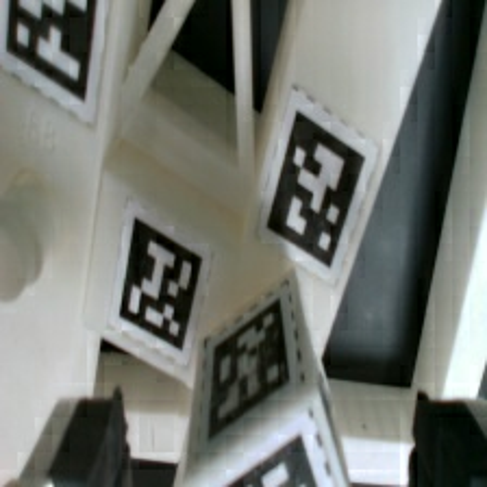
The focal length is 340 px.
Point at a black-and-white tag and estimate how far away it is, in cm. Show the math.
Pixel: (316, 172)
Opposite edges: (265, 168), (359, 202)
Apparent size = √((359 − 265)² + (202 − 168)²) = 100 px
Actual size ≈ 2.7 cm
Distance = focal length × actual size ÷ apparent size = 340 × 2.7 ÷ 100 = 9.2 cm
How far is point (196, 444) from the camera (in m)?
0.080
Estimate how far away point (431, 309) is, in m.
0.211
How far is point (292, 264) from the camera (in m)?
0.102
